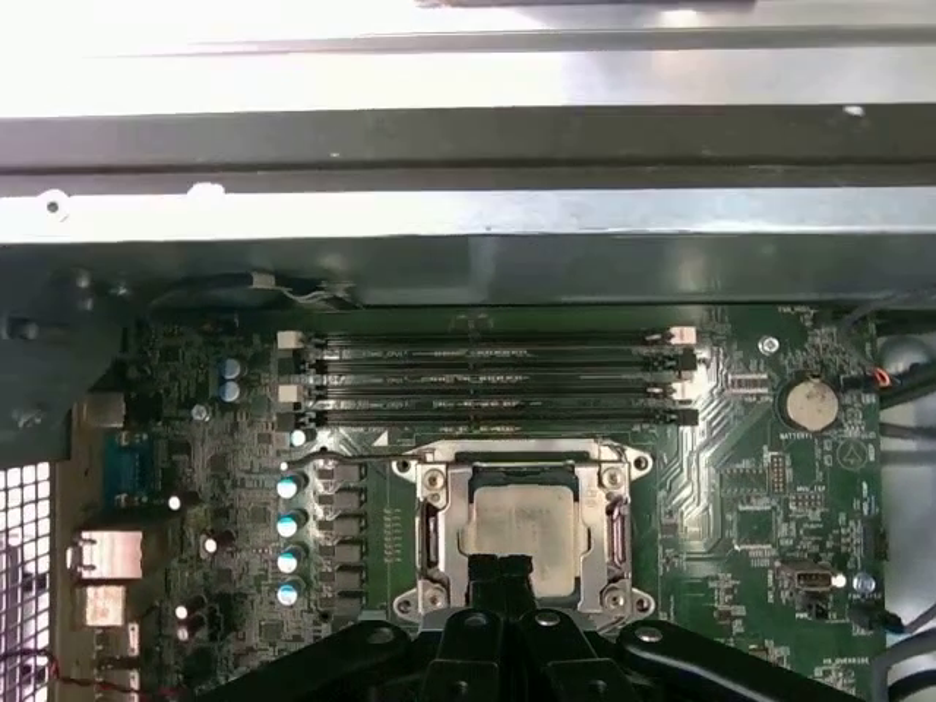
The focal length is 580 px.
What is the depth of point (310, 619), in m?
0.229
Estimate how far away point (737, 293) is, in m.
0.209
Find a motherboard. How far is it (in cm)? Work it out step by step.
Position in the image: (677, 459)
Edges: (103, 494), (880, 501)
Size in the image = √((880 − 103)² + (501 − 494)²) = 777 px
Actual size ≈ 30.4 cm
Distance from the camera = focal length × actual size / size in the image = 580 × 30.4 / 777 = 22.7 cm
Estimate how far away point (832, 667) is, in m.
0.226
